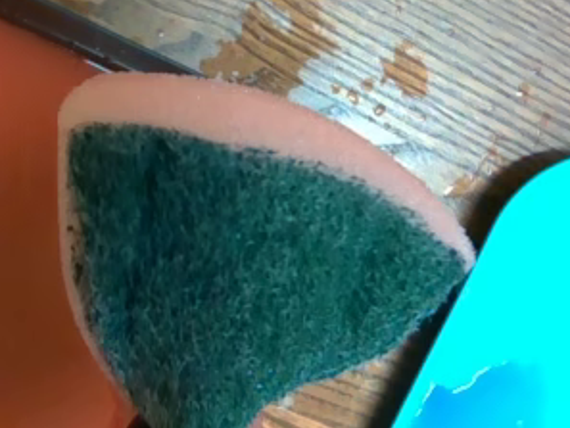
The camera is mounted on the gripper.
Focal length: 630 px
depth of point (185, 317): 7 centimeters
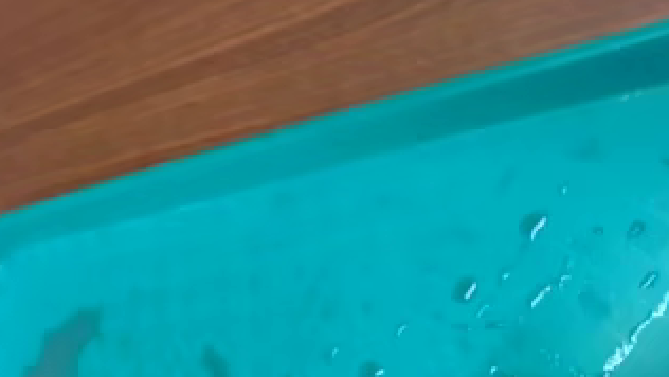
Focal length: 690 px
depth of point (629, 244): 22 centimeters
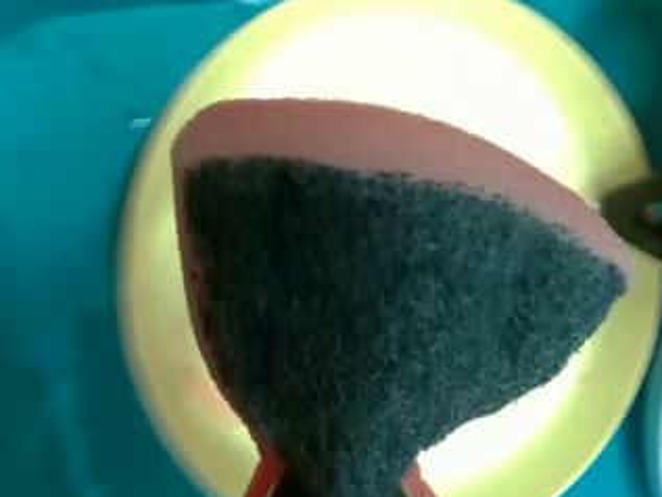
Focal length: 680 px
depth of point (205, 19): 22 centimeters
